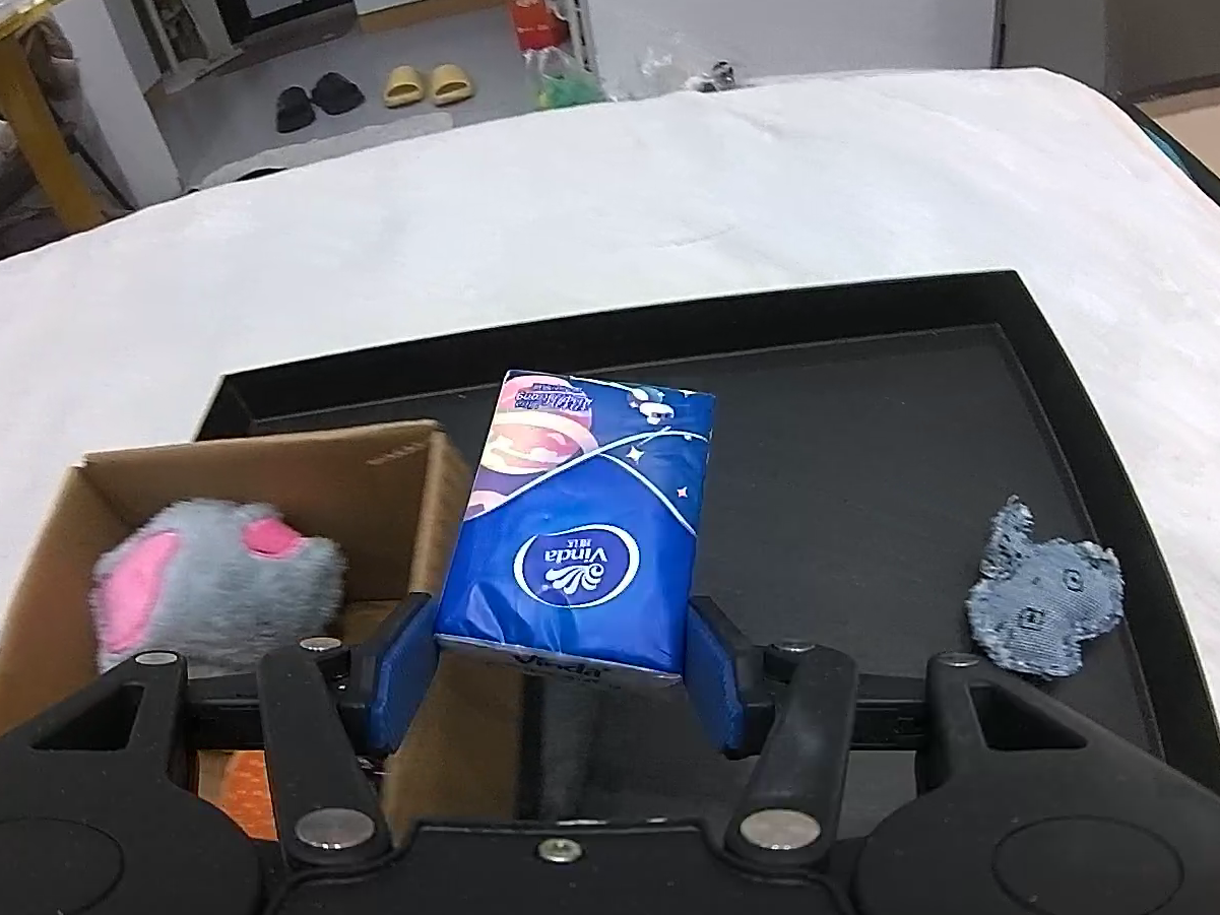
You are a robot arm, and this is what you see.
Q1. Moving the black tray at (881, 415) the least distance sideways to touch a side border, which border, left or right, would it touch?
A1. Right.

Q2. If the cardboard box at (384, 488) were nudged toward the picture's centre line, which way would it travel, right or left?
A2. Right.

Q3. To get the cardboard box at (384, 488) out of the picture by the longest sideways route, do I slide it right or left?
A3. Right.

